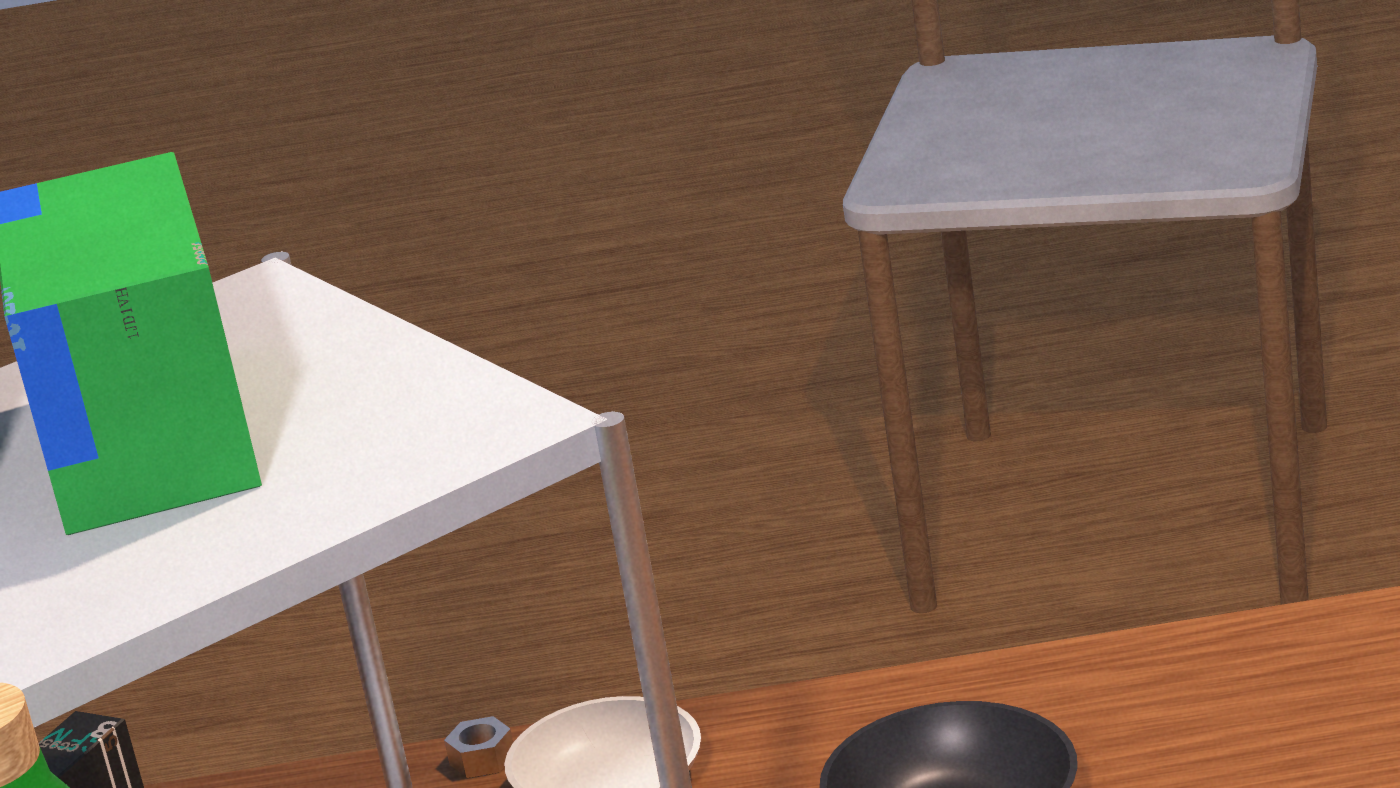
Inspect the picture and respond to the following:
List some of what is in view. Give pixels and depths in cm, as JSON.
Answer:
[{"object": "box", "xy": [121, 344], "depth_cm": 92.6}]

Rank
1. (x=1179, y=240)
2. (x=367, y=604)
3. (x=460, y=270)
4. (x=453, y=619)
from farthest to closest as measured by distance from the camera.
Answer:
(x=460, y=270) → (x=1179, y=240) → (x=453, y=619) → (x=367, y=604)

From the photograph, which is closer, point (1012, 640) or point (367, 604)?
point (367, 604)

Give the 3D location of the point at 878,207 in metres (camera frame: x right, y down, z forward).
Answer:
(0.173, -0.181, 2.837)

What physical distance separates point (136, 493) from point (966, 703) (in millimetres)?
417

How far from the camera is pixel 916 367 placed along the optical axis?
3.56m

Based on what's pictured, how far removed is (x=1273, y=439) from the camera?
285.5 centimetres

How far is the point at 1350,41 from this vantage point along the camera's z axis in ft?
14.20

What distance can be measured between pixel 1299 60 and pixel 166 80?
2.53 metres

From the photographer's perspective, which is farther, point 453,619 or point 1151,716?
point 453,619

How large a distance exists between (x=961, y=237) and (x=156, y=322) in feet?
7.81

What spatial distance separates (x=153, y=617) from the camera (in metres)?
0.89

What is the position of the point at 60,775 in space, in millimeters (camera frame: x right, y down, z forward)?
(-262, 156, 1198)

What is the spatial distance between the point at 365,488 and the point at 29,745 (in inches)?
7.83

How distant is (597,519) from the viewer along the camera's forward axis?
333.5cm

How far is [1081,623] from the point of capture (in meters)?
2.97

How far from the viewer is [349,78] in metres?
4.88

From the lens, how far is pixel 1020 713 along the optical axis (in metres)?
1.21
